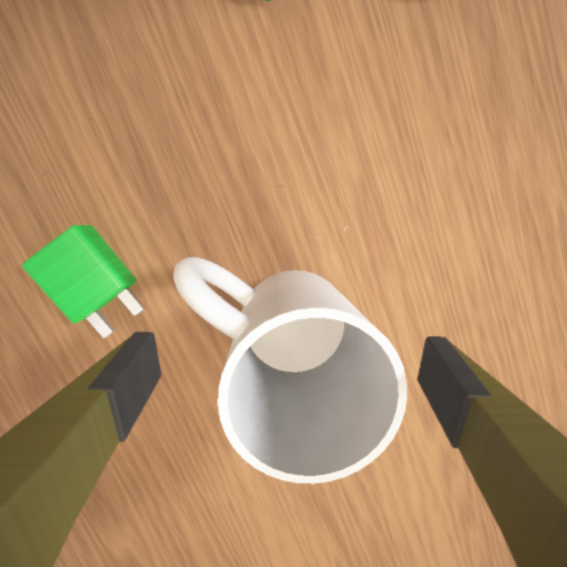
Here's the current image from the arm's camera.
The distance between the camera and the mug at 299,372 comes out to 201 millimeters.
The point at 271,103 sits 177 millimeters from the camera.
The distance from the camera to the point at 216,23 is 169 millimeters.
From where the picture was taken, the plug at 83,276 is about 171 millimeters away.
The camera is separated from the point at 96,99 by 173 millimeters.
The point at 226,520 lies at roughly 224 millimeters from the camera.
